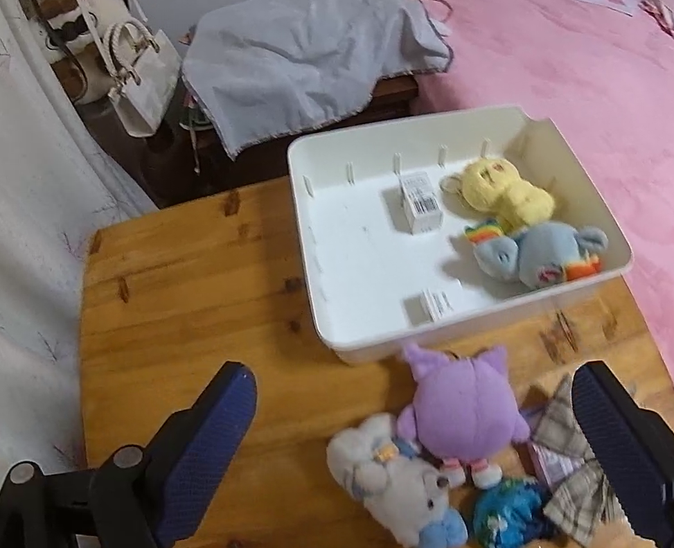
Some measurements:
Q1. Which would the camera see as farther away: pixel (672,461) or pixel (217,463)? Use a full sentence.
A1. Between pixel (672,461) and pixel (217,463), the more distant from the lens is pixel (217,463).

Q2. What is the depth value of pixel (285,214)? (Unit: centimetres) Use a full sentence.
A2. The depth of pixel (285,214) is 50.9cm.

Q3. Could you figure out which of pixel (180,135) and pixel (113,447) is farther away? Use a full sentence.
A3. Of the two, pixel (180,135) and pixel (113,447), the farther is pixel (180,135).

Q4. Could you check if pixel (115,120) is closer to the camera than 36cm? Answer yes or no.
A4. No.

